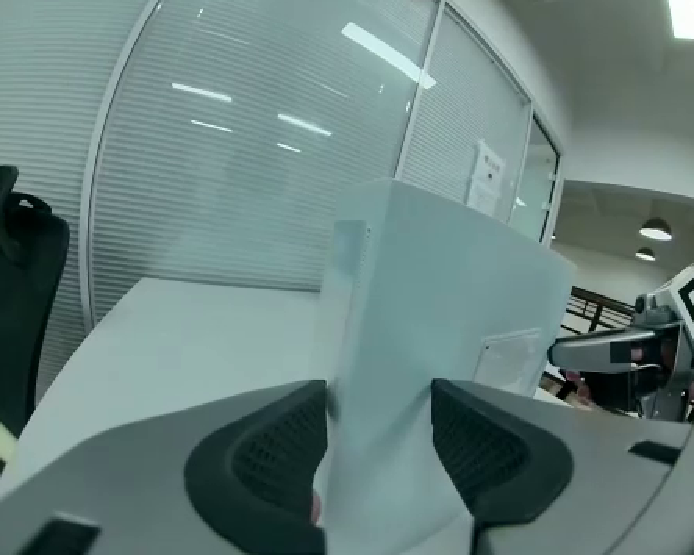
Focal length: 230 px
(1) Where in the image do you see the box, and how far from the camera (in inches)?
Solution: (424, 324), 4 inches
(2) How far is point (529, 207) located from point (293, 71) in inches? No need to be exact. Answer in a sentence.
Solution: It comes to 84 inches.
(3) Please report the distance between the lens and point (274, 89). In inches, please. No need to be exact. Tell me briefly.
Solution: Maybe 28 inches.
